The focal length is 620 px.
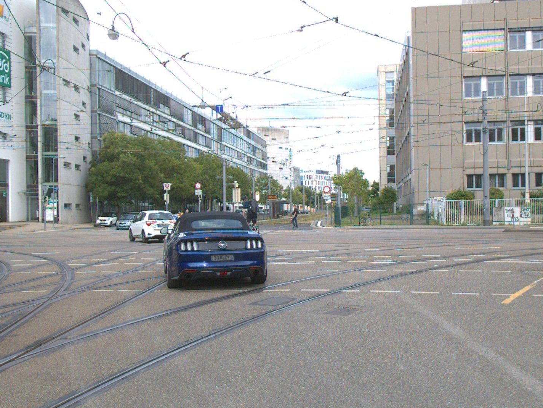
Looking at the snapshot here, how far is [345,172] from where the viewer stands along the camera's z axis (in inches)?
2247

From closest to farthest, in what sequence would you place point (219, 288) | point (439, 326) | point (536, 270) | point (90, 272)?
point (439, 326) → point (219, 288) → point (536, 270) → point (90, 272)

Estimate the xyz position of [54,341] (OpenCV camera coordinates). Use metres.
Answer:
(-2.44, 1.47, 7.06)

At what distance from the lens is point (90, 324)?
7.95 m

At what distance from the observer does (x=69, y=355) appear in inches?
246

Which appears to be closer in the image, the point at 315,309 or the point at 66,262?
the point at 315,309

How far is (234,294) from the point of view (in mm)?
10470

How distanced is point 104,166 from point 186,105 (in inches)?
1733

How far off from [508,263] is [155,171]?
203ft

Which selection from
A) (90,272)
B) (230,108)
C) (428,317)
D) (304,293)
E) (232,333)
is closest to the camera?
(232,333)

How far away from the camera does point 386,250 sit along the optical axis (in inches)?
757

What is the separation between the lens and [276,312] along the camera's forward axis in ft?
27.9

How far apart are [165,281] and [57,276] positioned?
2941mm

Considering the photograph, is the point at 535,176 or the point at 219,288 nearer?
the point at 219,288

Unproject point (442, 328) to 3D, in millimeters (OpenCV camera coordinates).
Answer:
(2125, 1472, 7539)

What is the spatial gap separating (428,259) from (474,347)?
971 cm

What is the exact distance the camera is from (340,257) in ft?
57.2

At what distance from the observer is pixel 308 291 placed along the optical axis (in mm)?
10732

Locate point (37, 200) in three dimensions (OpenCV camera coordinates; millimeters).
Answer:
(-26182, -326, 70214)

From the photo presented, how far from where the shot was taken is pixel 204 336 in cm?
710

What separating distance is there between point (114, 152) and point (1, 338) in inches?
2649

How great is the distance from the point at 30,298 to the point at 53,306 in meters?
1.32

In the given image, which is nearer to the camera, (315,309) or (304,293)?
(315,309)
